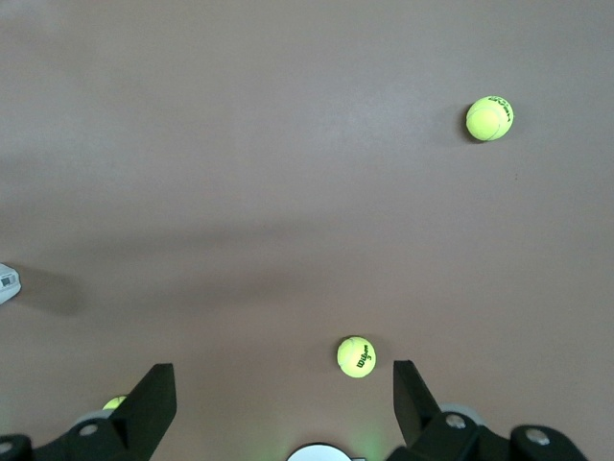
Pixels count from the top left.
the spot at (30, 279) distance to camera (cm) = 68
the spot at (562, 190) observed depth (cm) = 61
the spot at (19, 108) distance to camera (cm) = 62
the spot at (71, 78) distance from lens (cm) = 61
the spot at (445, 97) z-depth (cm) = 59
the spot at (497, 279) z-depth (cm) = 65
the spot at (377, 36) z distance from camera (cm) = 58
